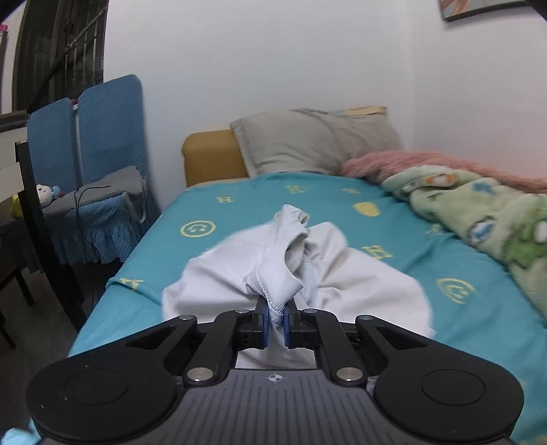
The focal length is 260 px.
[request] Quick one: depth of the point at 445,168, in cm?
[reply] About 54.5 centimetres.
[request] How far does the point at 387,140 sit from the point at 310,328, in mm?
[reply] About 1030 millimetres.
